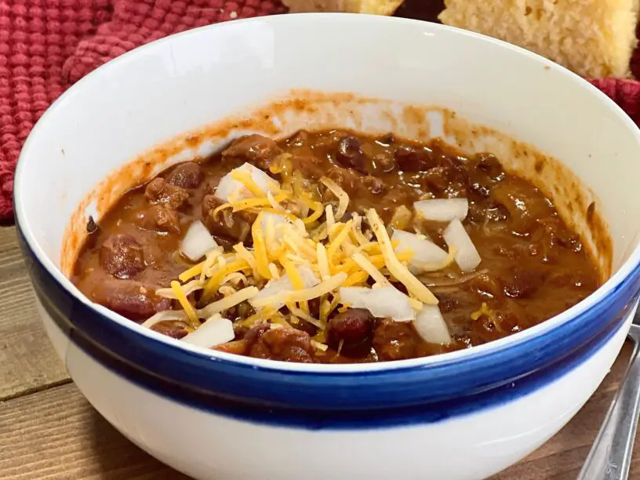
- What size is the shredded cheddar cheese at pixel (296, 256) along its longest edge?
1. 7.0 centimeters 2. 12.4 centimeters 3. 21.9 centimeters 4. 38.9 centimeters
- 1
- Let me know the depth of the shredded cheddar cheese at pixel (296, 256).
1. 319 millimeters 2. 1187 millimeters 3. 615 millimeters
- 1
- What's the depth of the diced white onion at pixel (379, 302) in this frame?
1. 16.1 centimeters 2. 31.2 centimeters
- 2
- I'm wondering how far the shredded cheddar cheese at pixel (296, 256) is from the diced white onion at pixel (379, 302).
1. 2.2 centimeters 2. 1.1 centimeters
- 1
